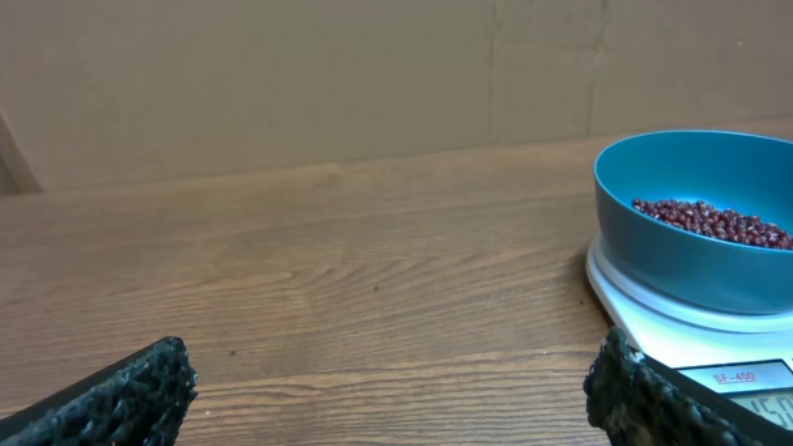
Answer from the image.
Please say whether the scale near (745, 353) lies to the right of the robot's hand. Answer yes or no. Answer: yes
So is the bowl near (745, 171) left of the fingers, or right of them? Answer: right
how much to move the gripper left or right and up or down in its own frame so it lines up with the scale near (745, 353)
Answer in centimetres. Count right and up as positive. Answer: 21.1, -11.8
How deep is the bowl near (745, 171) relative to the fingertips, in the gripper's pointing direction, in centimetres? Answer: 24.2
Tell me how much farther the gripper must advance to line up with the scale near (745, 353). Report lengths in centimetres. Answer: 12.2
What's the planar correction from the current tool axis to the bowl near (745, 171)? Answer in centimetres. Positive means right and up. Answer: 27.3, -4.6
